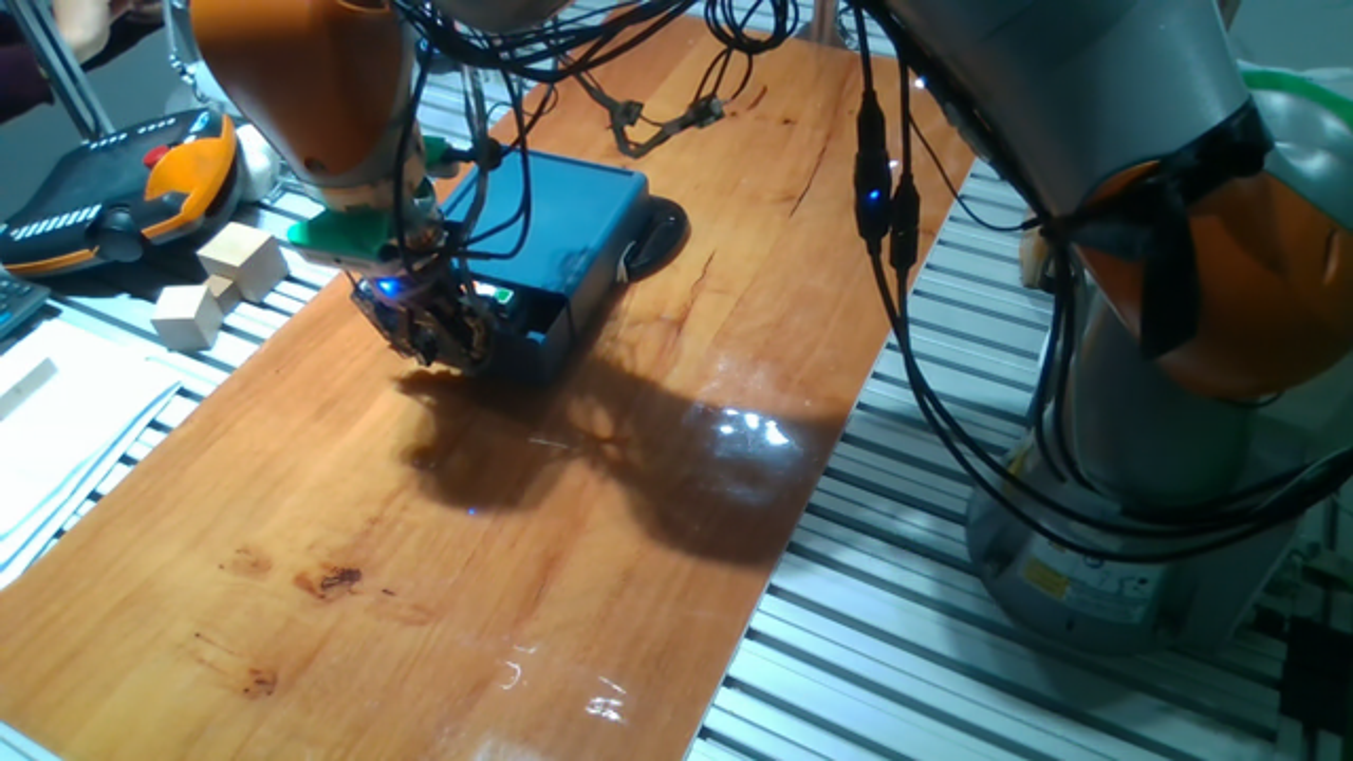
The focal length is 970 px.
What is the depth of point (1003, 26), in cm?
47.8
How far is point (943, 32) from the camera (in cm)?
49.5
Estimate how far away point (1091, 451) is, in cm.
67.3
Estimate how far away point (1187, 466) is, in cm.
65.0
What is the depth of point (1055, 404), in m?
0.699
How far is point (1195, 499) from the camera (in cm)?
65.3
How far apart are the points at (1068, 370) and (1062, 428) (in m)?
0.041
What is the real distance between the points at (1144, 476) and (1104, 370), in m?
0.077
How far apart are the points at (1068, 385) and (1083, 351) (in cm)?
2.6
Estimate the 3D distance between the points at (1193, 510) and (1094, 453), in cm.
7.3
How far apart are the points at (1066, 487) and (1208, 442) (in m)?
0.095
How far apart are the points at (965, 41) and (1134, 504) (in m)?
0.349
